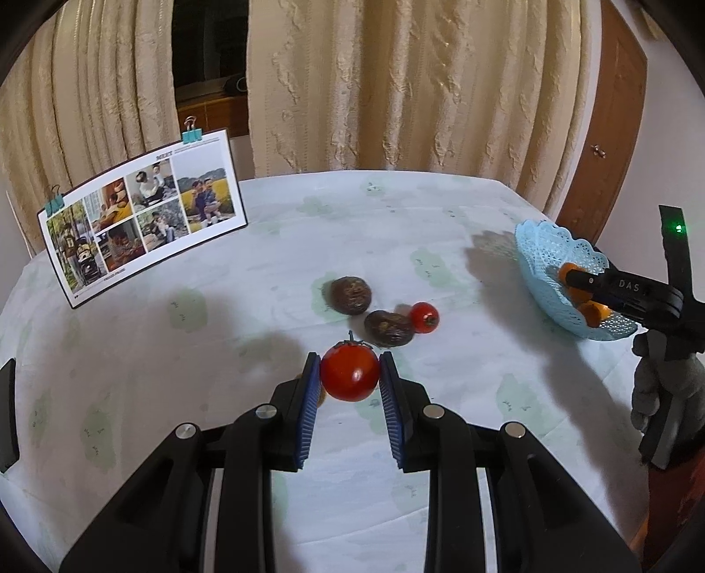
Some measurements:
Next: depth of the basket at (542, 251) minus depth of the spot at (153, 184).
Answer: by 7.2 cm
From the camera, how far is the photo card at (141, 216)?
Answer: Roughly 25.6 cm from the viewpoint.
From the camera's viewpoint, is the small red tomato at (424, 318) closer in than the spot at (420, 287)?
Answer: Yep.
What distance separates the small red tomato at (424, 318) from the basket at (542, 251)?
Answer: Somewhere around 25.4 cm.
